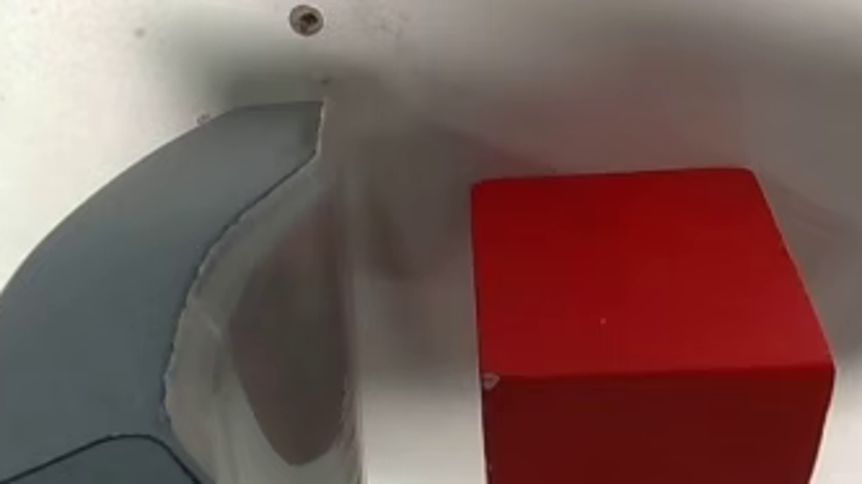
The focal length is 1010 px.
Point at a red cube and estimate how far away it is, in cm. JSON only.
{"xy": [651, 348], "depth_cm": 11.5}
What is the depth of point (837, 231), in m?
0.150
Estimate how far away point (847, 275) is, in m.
0.155
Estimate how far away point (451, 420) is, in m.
0.182
